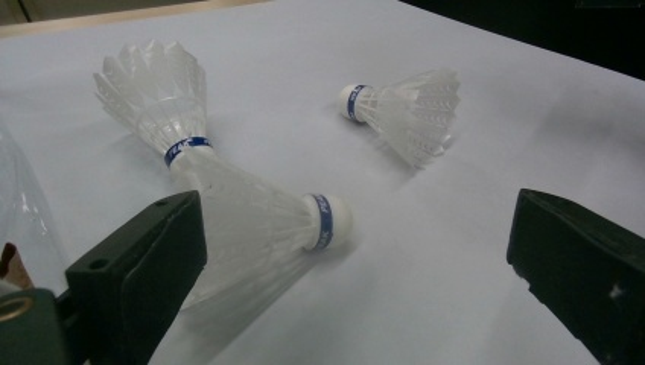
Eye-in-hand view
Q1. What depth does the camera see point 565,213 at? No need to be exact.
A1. 7 centimeters.

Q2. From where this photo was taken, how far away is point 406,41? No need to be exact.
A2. 39 centimeters.

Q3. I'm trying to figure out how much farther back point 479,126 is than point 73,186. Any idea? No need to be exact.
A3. 9 centimeters.

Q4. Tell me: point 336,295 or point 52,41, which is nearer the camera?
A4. Point 336,295.

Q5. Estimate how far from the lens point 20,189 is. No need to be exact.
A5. 17 centimeters.

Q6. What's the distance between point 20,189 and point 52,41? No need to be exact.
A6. 20 centimeters.

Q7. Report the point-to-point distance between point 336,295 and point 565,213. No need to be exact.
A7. 10 centimeters.

